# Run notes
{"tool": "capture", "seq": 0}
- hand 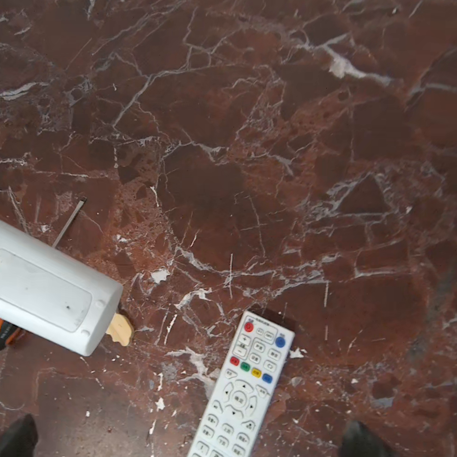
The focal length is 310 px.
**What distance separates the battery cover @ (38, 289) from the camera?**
7.3 in

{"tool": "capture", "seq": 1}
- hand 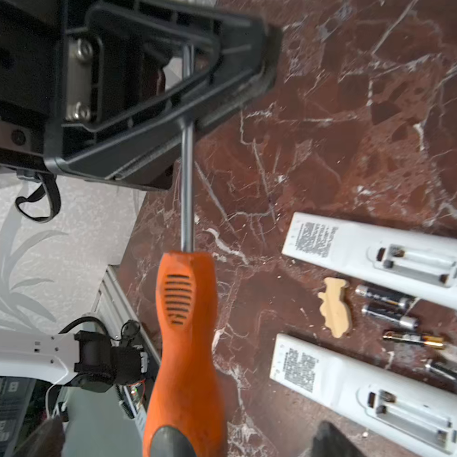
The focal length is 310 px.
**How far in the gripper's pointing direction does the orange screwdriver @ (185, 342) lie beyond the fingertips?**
0.8 in

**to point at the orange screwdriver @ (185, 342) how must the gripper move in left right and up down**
Right by 0.1 in, up by 0.6 in

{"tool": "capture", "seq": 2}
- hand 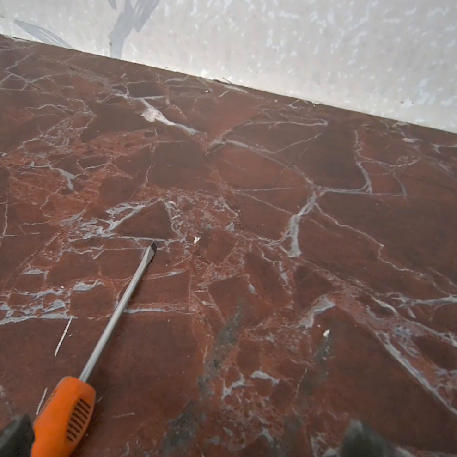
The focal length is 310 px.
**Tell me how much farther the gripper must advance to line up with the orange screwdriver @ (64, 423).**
1.2 in

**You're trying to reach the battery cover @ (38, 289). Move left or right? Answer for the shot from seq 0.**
Left

